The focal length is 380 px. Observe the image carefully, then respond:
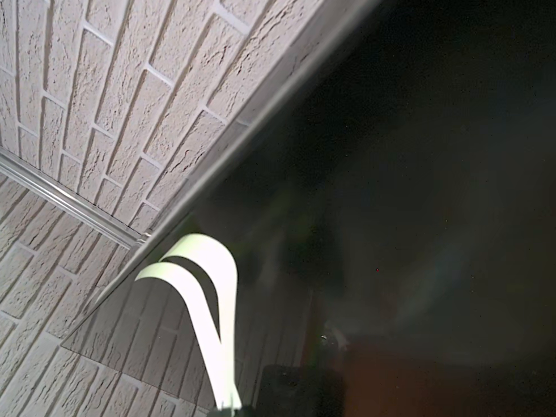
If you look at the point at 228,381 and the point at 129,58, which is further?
the point at 129,58

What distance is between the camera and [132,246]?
88.0cm

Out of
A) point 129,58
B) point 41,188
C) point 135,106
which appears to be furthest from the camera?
point 41,188

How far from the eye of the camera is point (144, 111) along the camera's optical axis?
57.2 centimetres

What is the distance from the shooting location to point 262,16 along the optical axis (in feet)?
1.35

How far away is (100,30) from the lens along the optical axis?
1.594 feet

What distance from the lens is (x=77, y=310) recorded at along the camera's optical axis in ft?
2.55

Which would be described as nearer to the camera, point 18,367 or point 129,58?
point 129,58

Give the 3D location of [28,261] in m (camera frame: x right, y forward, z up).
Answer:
(-0.538, 0.761, -0.106)

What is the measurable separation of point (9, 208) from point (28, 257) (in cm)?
11.3

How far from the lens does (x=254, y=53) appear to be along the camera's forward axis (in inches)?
17.69

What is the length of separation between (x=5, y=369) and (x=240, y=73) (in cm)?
67.6

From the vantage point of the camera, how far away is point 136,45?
48.6 cm

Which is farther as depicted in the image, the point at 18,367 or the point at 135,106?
the point at 18,367

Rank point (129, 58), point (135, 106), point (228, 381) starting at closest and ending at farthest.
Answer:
point (228, 381) → point (129, 58) → point (135, 106)

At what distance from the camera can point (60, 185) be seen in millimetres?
823

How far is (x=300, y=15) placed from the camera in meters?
0.40

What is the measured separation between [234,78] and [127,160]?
0.996 ft

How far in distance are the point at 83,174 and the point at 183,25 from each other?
0.46 m

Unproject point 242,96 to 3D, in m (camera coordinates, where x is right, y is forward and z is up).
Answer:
(-0.050, 0.500, 0.137)

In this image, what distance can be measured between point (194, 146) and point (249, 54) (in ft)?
0.63

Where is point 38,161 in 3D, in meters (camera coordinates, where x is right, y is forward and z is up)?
(-0.529, 0.787, 0.096)

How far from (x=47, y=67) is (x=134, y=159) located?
0.19 metres
